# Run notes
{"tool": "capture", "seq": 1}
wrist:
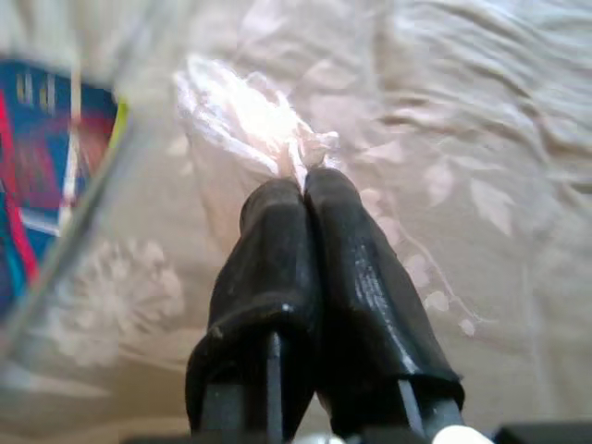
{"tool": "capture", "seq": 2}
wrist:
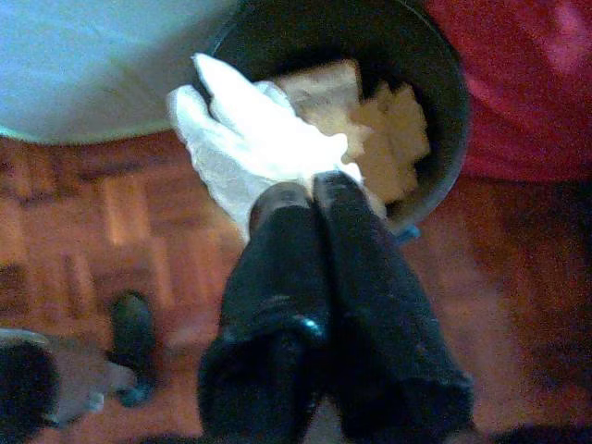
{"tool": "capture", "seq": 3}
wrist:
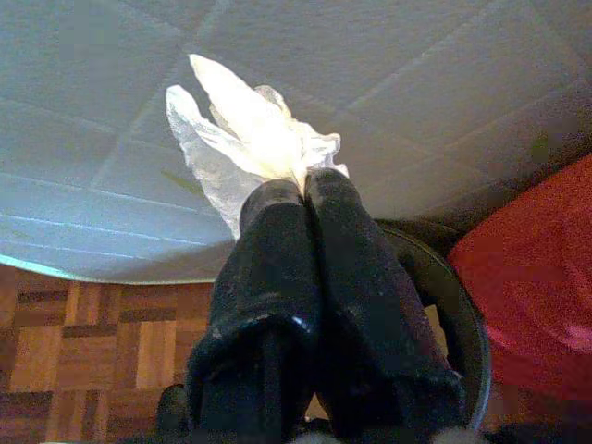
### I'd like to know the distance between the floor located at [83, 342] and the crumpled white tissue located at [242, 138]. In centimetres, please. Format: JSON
{"result_cm": 82.9}

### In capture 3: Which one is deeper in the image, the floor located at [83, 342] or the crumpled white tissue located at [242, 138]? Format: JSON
{"result": "floor"}

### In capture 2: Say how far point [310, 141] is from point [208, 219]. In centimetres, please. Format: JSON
{"result_cm": 57.6}

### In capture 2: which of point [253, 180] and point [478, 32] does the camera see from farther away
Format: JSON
{"result": "point [478, 32]"}

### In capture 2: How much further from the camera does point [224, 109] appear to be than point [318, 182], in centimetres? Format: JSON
{"result_cm": 2.6}

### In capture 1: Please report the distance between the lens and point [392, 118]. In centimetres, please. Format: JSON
{"result_cm": 25.6}

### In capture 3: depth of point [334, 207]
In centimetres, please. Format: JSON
{"result_cm": 7.3}

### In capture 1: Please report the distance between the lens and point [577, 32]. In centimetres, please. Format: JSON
{"result_cm": 34.3}

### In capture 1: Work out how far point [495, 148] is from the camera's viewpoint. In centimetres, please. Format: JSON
{"result_cm": 27.1}

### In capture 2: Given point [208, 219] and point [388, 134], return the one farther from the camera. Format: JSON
{"result": "point [208, 219]"}

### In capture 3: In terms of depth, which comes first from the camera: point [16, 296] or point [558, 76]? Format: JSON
{"result": "point [558, 76]"}

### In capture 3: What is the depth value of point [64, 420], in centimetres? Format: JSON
{"result_cm": 73.3}

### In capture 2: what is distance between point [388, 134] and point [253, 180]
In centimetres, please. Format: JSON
{"result_cm": 37.8}

